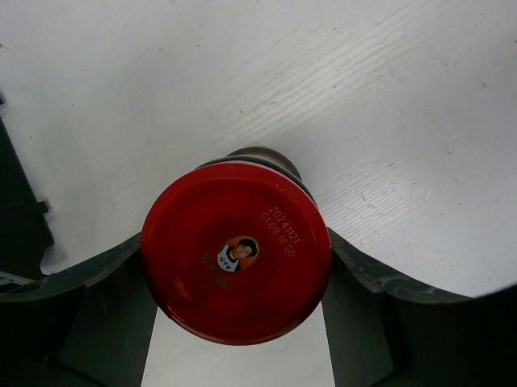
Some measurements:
Q1. Tell me how wide the red lid is. Tell me briefly.
A1. About 6.4 centimetres.

Q2. How far off is the red lid from whoever took this picture? Tell me briefly.
A2. Its depth is about 11.0 centimetres.

